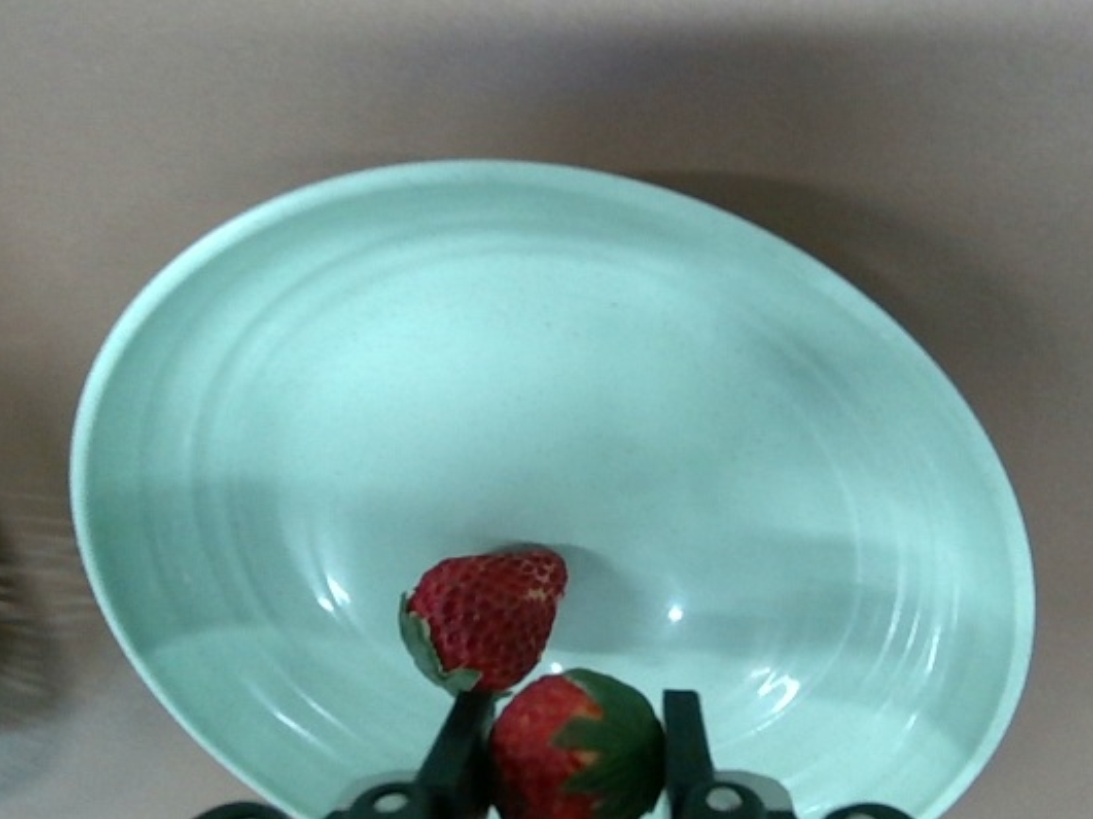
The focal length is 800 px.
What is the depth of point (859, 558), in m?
0.169
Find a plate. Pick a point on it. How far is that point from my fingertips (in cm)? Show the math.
Where the fingertips would meet: at (575, 736), depth ~ 16.4 cm
Plate: at (579, 344), depth ~ 15.5 cm
Ahead = object depth - fingertip depth = 15.5 - 16.4 = -0.9 cm
Right of the fingertips ~ 0.1 cm
Down from the fingertips ~ -8.0 cm
Total distance = sqrt(ahead**2 + right**2 + down**2) = sqrt((-0.9)**2 + 0.1**2 + (-8.0)**2) = 8.1 cm
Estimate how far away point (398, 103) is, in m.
0.140
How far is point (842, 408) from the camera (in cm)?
15.1
